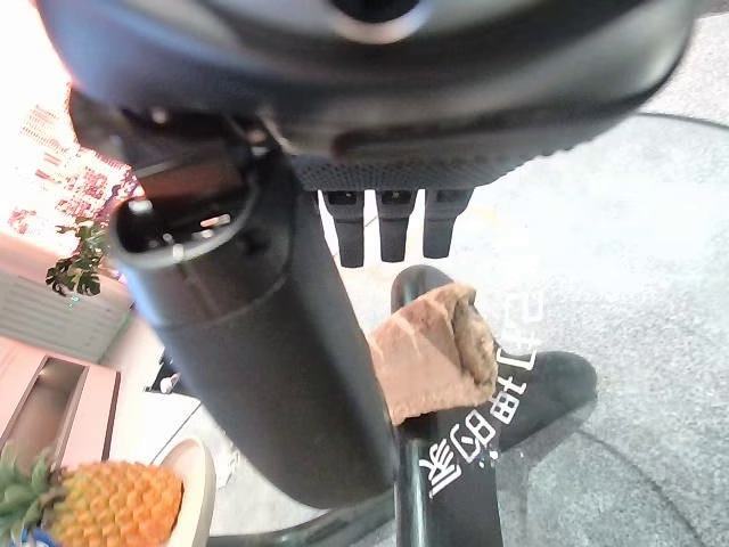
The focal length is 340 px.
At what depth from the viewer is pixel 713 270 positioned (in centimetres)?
44.1

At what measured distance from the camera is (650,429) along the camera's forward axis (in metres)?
0.41

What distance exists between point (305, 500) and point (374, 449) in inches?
0.94

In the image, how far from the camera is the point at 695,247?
0.47m

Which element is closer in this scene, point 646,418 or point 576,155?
point 646,418

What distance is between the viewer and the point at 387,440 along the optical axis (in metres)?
0.10

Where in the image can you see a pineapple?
(101, 500)

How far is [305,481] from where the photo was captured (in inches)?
3.40

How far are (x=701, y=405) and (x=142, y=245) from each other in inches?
22.04

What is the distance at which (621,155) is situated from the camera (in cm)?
61.6

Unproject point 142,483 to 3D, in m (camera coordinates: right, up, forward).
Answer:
(-0.244, -0.222, 0.374)

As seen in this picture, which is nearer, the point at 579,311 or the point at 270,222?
the point at 270,222

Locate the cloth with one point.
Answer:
(427, 360)

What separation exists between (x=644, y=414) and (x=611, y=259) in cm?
24.0

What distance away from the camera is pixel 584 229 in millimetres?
603

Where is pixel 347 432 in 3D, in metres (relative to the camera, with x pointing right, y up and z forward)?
(-0.004, -0.037, 0.083)

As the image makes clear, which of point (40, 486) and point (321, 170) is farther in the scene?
point (40, 486)

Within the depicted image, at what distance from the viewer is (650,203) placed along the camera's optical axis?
0.54m

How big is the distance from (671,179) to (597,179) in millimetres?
115
